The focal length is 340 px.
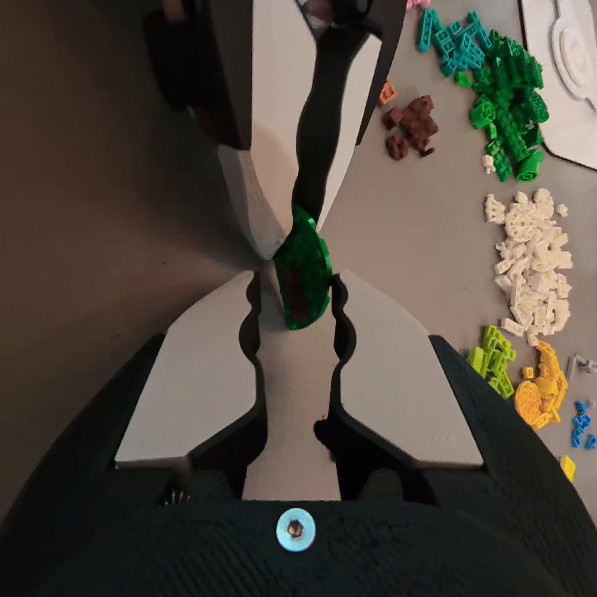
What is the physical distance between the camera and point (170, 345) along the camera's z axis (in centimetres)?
9.1

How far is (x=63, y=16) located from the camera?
131 mm

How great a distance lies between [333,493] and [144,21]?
0.21 m

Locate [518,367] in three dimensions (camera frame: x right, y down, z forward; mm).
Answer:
(174, 55, 264)

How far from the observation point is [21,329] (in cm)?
11.6

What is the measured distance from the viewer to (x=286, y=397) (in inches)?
6.42

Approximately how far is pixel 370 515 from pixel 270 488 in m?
0.12

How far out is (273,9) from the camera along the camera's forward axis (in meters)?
0.09

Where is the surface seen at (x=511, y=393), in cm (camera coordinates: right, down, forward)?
(15.5, 7.0, 24.4)

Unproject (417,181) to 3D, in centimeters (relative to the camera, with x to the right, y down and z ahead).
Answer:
(8.0, -7.9, 22.6)

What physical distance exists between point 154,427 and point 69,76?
142 millimetres

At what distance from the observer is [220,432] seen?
6.8 cm

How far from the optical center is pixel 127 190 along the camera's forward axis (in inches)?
5.39

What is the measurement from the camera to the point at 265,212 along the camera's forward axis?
0.13 m

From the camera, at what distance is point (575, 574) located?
0.05m

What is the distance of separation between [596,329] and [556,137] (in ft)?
0.64

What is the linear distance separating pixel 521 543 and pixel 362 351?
0.154ft

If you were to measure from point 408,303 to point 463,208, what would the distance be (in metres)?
0.10
